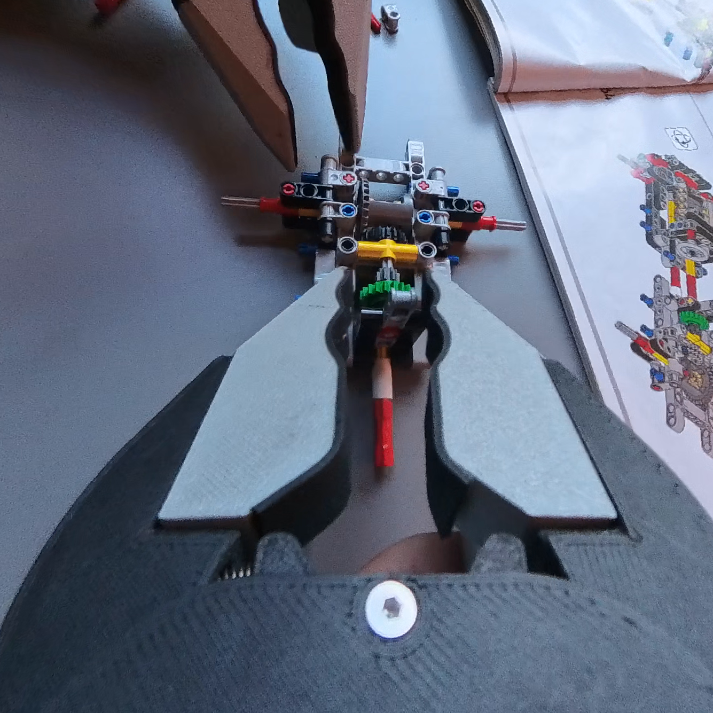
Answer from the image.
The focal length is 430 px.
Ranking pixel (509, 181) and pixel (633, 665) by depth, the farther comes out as pixel (509, 181).
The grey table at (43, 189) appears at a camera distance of 0.192 metres.
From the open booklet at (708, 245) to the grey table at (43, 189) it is 0.316 metres.
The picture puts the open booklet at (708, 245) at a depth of 0.201 metres.
